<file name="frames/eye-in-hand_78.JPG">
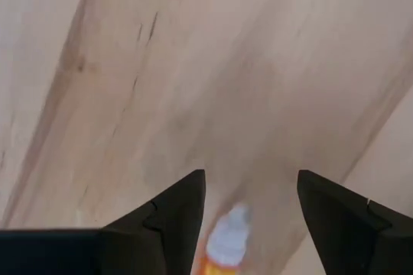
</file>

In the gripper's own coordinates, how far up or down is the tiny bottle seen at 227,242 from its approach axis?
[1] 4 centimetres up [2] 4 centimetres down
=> 2
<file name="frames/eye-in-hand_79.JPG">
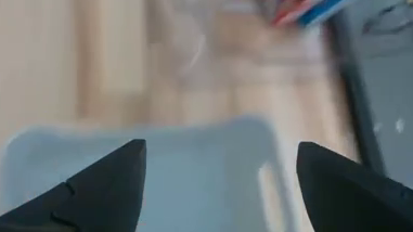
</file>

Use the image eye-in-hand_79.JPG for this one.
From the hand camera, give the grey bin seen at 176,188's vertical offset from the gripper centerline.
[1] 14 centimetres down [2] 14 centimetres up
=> 1
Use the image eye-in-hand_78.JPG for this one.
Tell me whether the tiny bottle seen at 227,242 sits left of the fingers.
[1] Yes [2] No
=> 1
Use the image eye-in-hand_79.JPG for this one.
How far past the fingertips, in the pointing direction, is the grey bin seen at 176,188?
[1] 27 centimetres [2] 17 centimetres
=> 2
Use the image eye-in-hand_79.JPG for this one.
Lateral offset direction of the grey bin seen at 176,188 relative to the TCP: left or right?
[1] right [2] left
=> 2
